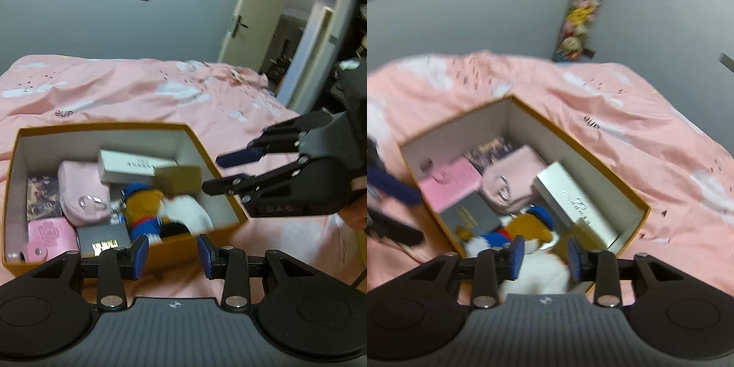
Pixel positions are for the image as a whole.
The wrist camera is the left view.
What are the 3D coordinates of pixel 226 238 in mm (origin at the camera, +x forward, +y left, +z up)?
(291, -62, -78)

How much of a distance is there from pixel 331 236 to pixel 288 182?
208 mm

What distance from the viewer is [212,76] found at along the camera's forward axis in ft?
3.422

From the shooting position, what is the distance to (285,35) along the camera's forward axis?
141.20 inches

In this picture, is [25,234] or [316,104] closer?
[25,234]

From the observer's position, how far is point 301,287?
5.9cm

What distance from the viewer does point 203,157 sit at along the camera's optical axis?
35.0cm

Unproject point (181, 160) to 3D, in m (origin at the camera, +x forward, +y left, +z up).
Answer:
(0.413, 0.003, 0.046)

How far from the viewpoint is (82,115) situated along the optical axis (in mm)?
445

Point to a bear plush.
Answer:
[145, 209]

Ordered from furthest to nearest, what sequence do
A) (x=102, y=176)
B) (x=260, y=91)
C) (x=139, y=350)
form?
(x=260, y=91) → (x=102, y=176) → (x=139, y=350)

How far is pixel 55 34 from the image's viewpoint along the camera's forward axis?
1229 millimetres

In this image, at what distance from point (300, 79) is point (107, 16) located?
9.414 feet

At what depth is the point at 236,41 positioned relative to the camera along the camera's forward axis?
174.5 cm

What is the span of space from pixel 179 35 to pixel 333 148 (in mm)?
2096

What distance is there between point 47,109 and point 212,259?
0.565 metres

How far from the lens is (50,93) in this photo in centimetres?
45.9

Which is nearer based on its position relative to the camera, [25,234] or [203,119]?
[25,234]
